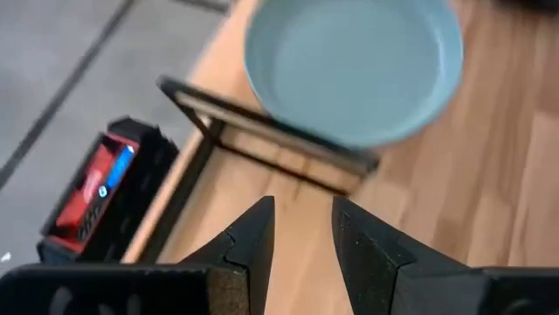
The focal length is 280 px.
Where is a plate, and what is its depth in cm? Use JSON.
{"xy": [354, 60], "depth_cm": 27.9}
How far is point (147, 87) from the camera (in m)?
1.482
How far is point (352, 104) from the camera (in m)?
0.262
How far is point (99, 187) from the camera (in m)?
0.895
